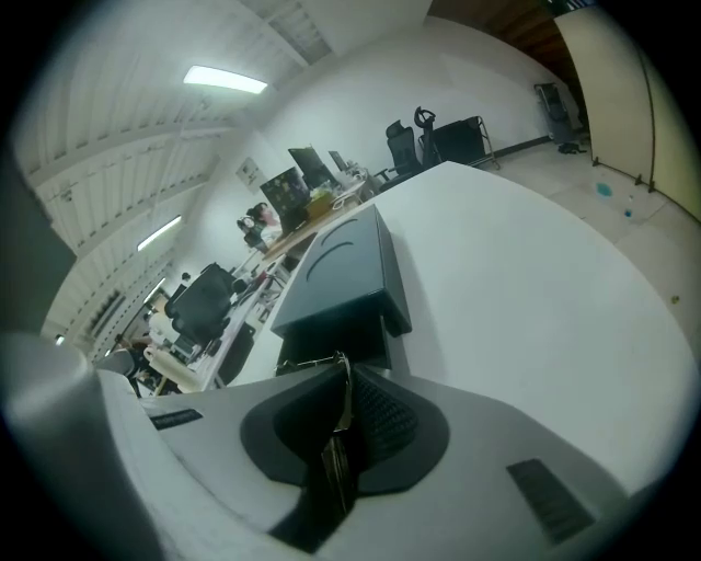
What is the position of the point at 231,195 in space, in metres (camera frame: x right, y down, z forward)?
(-2.615, -1.975, 2.991)

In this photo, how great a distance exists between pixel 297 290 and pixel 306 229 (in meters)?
1.182

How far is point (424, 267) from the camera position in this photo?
0.724 ft

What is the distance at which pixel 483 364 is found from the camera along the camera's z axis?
0.106 metres

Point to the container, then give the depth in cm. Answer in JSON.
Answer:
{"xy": [341, 268], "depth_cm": 20.1}

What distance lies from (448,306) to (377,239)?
0.115m

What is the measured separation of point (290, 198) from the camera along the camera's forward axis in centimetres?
121.1

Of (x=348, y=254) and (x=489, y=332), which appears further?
(x=348, y=254)

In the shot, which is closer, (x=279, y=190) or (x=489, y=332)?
(x=489, y=332)

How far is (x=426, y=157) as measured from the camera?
130.3 cm

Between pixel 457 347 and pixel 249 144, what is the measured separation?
161.53 inches

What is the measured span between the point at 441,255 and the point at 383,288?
139 millimetres

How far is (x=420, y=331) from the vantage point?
0.161 metres

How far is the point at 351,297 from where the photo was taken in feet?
0.485

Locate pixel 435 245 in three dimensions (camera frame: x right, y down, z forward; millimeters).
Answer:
(134, -59, 238)

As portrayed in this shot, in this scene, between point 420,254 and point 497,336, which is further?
point 420,254

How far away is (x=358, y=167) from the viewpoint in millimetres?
2560

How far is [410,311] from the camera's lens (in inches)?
7.30
